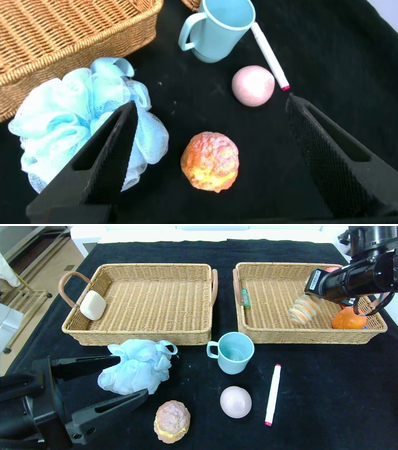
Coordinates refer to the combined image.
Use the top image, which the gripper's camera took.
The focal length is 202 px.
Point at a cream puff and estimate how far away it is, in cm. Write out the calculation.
Location: (209, 159)
Endpoints: (204, 190), (216, 132)
Size in pixels = √((216 - 204)² + (190 - 132)²) = 59 px
Physical size ≈ 7.3 cm
Distance = focal length · physical size / size in pixels = 202 · 7.3 / 59 = 25.0 cm
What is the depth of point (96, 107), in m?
0.179
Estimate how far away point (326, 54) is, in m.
0.450
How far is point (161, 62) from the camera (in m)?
0.319
